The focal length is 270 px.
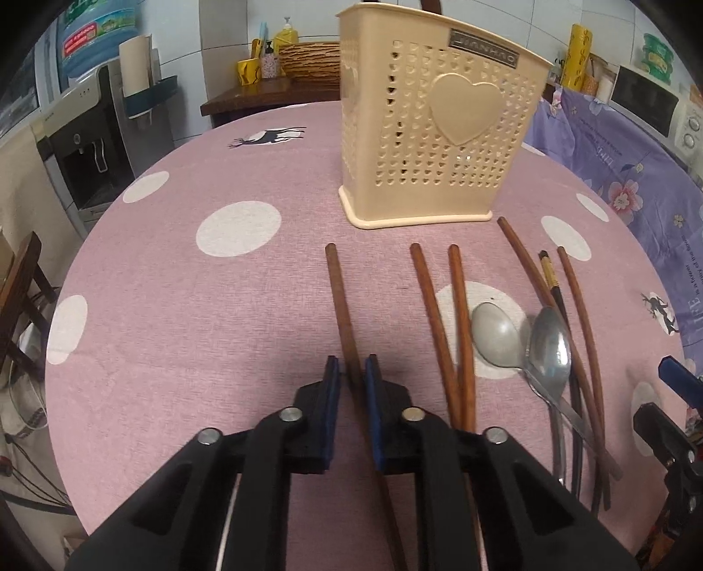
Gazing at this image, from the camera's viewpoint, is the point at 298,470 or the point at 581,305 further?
the point at 581,305

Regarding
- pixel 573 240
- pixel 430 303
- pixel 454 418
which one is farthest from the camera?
pixel 573 240

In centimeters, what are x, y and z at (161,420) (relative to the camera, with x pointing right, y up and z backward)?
(-10.0, -6.6, -10.4)

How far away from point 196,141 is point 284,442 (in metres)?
0.448

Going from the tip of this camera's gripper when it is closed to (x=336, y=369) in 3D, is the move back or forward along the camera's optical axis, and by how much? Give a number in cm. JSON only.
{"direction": "back", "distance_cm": 1.8}

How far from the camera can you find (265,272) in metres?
0.167

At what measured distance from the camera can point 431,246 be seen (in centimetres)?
18.8

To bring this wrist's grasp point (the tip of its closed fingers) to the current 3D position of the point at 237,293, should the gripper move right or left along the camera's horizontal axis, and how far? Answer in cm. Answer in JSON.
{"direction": "left", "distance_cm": 7.0}

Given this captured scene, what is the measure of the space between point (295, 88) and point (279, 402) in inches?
30.13

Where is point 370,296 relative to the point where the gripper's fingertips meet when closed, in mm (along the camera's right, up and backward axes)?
(11, 34, -28)

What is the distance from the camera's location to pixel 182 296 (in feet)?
0.498

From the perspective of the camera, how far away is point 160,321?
0.139 m

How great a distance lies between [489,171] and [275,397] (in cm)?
20.9

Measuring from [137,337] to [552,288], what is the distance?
0.973 ft

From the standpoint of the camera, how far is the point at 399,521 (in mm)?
86

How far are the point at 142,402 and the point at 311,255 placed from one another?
0.468ft

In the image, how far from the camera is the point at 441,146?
0.149m

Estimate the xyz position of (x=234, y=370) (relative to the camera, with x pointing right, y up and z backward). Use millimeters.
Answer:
(-61, -39, -126)

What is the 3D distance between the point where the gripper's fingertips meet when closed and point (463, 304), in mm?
75

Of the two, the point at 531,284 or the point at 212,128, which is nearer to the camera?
the point at 531,284

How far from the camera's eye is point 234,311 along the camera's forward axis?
0.485ft

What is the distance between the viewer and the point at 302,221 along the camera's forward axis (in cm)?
19.9

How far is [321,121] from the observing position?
14.06 inches

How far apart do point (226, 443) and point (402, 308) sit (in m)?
0.117

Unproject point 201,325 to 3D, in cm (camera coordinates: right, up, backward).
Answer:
(-8.8, -1.8, -14.0)

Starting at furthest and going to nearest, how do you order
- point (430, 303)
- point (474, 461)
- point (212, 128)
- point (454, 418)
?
point (212, 128) → point (430, 303) → point (454, 418) → point (474, 461)
